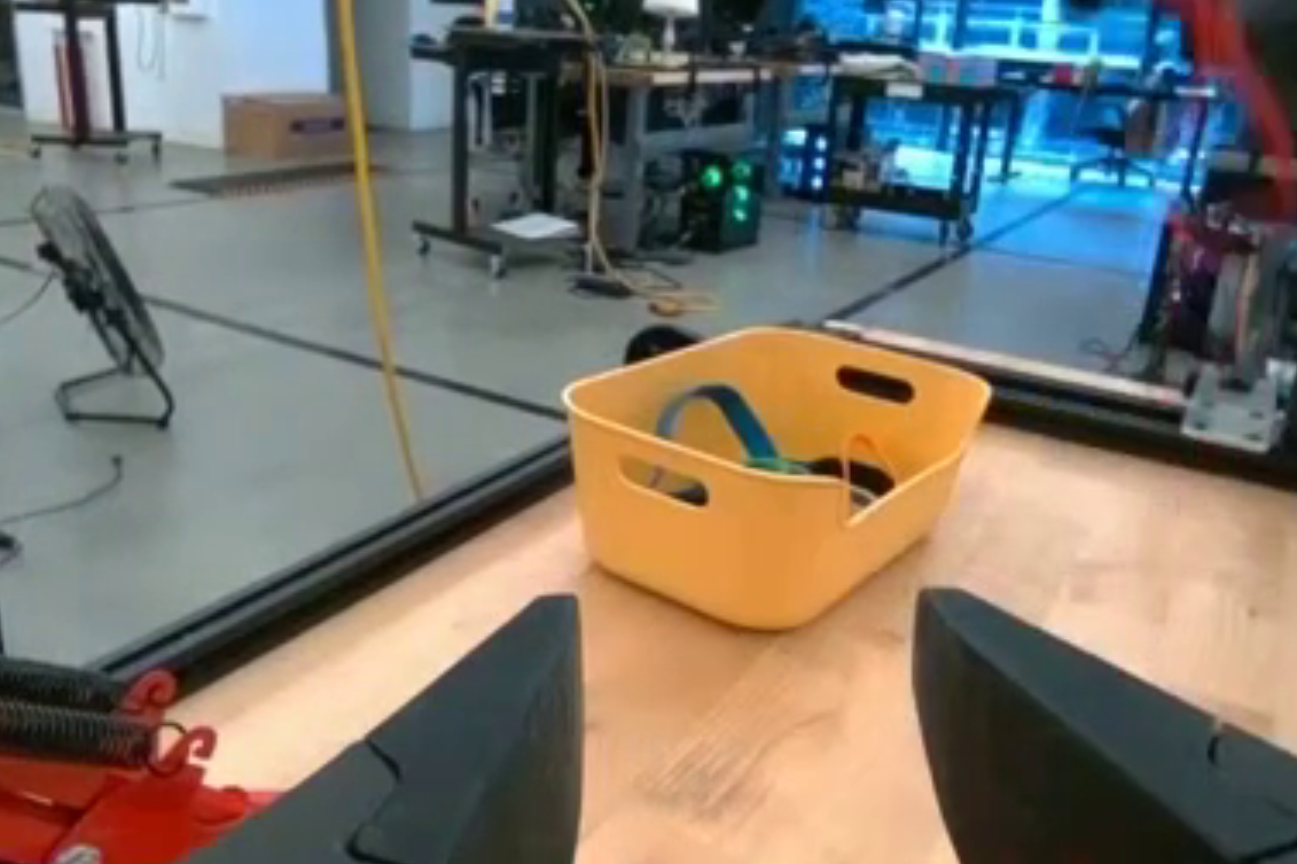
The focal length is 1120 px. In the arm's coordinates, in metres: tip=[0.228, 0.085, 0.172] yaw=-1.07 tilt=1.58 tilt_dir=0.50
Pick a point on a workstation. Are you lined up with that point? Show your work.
Workstation: at (817, 614)
Going straight down, the gripper lands: below the image
Offset right in the image ≈ 0.076 m
Offset up in the image ≈ 0.323 m
Image right, in the arm's axes = (cos(yaw), sin(yaw)) = (cos(-1.07), sin(-1.07)) = (0.480, -0.877)
Image up, in the arm's axes = (-sin(yaw), cos(yaw)) = (0.877, 0.480)
Move = offset right × image right + offset up × image up = 0.076 × (0.480, -0.877) + 0.323 × (0.877, 0.480) = (0.320, 0.088) m
Target = tip + move = (0.228, 0.085) + (0.320, 0.088) = (0.548, 0.173) m
Length of the move = √(0.320² + 0.088²) = 0.332 m
Lined up (within 0.02 m)? 0.332 ≥ 0.02, so no
